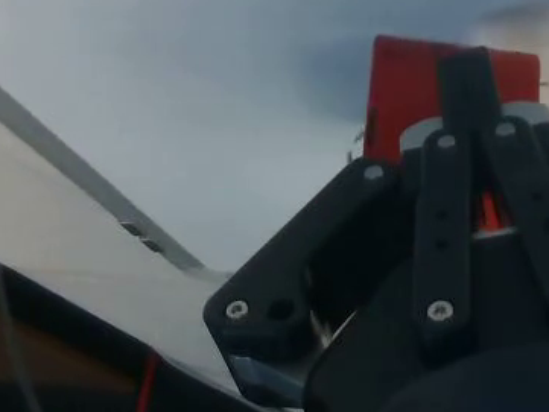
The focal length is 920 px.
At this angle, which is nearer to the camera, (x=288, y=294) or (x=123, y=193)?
(x=288, y=294)

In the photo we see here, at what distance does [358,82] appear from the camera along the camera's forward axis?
30.4 cm

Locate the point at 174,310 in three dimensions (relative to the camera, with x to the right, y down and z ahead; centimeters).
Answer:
(-7.2, 7.5, 67.2)

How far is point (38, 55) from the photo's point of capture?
1.081 ft

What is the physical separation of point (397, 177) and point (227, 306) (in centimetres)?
4.5

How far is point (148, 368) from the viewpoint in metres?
1.209

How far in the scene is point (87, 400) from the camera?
1233mm

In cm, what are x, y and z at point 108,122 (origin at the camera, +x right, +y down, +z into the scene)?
(-6.4, -3.3, 37.0)

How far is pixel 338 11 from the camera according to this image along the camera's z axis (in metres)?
0.271

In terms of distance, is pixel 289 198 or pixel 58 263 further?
pixel 58 263

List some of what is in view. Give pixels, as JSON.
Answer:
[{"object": "cube", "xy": [403, 96]}]

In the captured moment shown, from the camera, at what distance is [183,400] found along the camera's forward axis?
1.182 m

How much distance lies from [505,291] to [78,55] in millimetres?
219

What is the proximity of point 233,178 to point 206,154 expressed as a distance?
0.023 m

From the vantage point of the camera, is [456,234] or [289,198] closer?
[456,234]

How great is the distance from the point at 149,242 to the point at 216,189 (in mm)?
93

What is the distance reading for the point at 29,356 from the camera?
1104mm

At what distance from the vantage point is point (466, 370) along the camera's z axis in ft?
0.388
